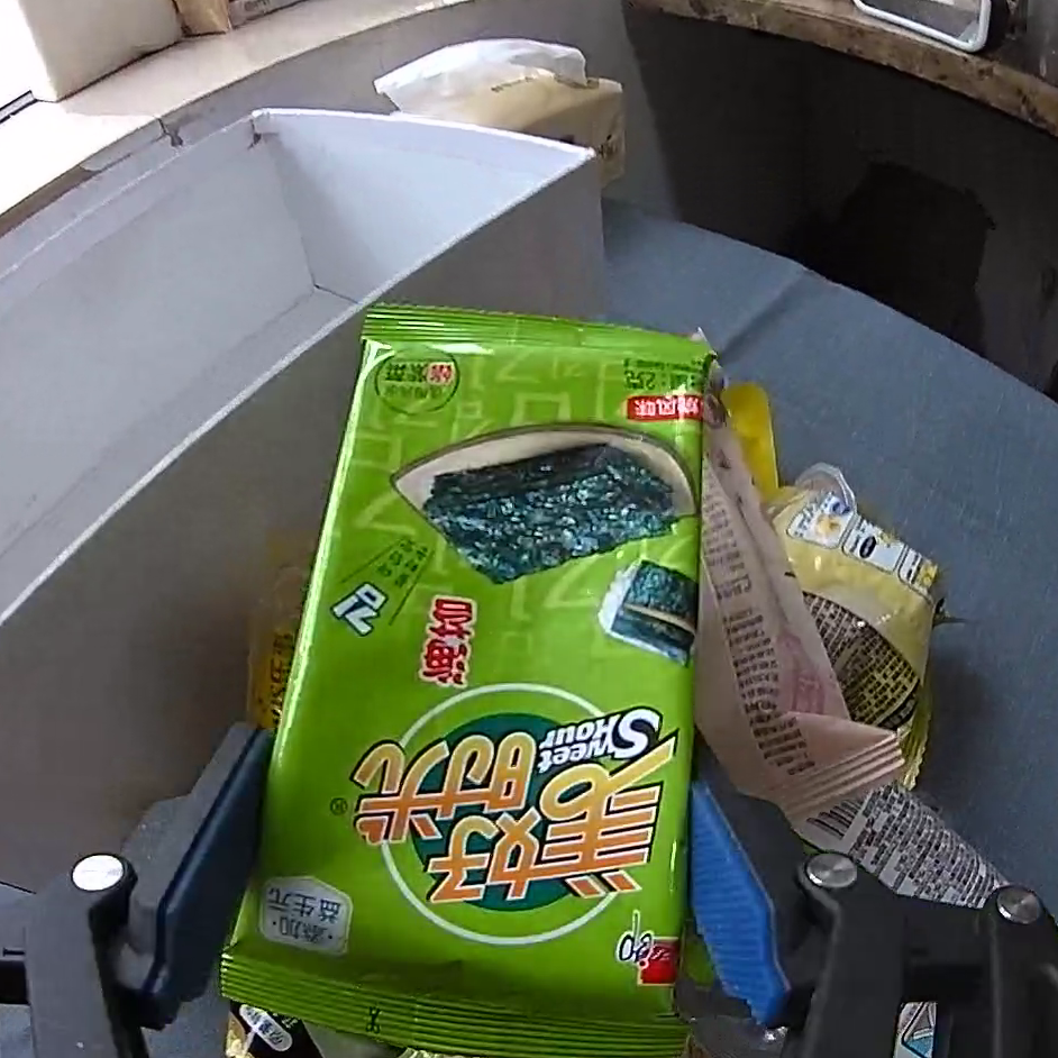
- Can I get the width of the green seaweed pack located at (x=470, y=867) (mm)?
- 66 mm
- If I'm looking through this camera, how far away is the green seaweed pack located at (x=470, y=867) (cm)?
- 9.7 cm
